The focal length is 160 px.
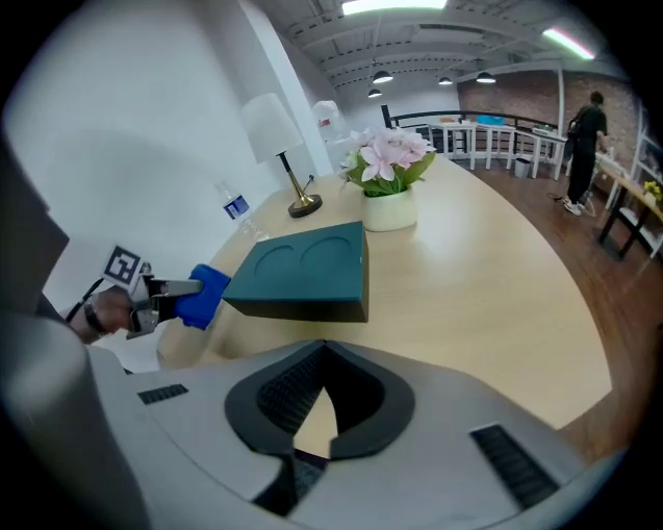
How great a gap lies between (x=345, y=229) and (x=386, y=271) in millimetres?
99

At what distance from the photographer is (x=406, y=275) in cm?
24.0

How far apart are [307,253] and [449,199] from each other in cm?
38.4

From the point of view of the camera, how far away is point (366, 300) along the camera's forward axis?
0.207m

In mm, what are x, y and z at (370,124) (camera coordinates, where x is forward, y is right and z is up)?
(3453, 1089, 3908)

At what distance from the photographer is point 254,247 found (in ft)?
1.070

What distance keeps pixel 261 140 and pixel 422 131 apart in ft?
14.379

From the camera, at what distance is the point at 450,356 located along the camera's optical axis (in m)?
0.143

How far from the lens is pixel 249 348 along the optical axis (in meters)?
0.235

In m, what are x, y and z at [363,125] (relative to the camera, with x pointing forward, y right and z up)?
(3.496, 0.918, 3.892)

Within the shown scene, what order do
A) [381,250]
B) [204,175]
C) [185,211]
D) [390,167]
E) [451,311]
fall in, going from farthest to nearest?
[204,175] > [185,211] > [381,250] > [390,167] > [451,311]

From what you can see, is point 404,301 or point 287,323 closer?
point 404,301

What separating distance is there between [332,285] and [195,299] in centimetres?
28.0

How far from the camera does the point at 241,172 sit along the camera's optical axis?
2.385 feet

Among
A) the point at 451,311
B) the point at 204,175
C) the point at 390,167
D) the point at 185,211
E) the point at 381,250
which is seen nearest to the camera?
the point at 451,311

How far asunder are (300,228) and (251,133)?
0.312 m

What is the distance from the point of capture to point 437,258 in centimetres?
23.9

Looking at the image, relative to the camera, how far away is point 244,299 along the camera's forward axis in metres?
0.225

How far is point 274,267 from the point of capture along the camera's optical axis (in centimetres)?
25.1

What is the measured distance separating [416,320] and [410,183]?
255mm

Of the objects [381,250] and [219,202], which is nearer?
[381,250]

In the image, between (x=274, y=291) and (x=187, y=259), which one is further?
(x=187, y=259)

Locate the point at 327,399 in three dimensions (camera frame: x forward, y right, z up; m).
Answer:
(0.155, -0.004, -0.161)
